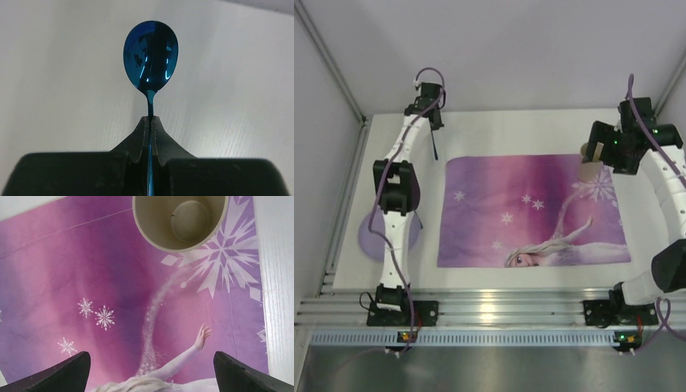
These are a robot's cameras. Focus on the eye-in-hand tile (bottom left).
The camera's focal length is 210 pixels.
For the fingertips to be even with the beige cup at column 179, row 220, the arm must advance 23.5 cm.
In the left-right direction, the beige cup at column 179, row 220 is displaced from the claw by 3.8 cm to the right.
